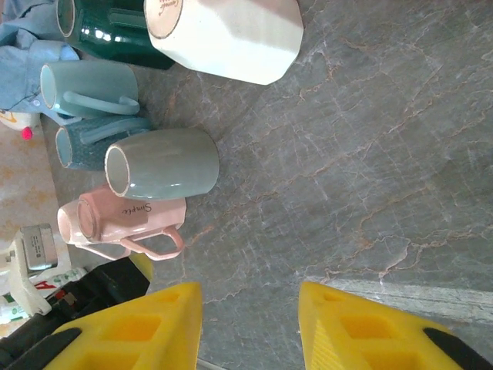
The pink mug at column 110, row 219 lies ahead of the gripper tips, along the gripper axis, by two hundred twelve millimetres.
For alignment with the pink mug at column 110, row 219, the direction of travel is left.
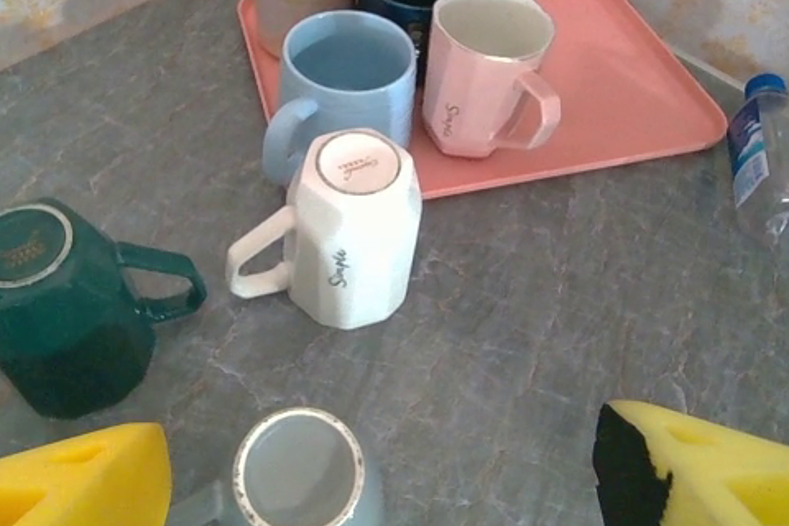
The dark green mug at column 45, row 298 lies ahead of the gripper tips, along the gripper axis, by one hundred sixty-eight millimetres.
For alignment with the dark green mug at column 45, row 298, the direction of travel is left.
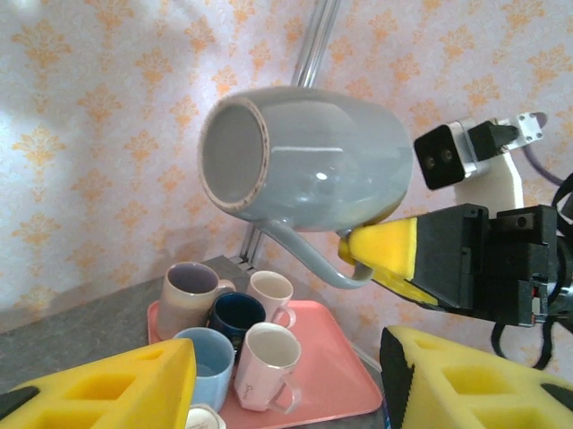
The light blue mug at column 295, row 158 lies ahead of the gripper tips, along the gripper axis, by seventy-eight millimetres.
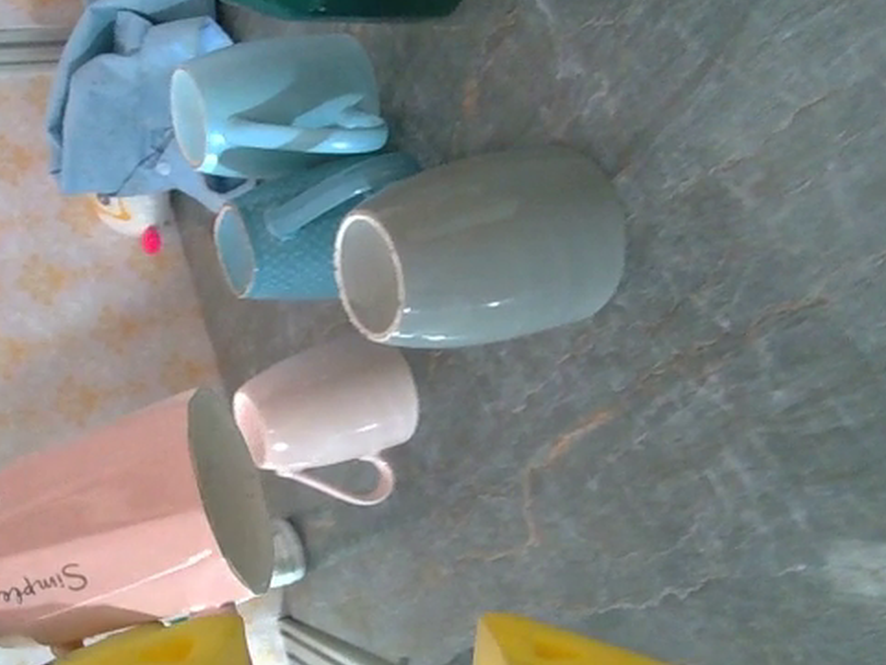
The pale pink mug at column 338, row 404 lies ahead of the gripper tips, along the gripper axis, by three hundred twenty-seven millimetres.
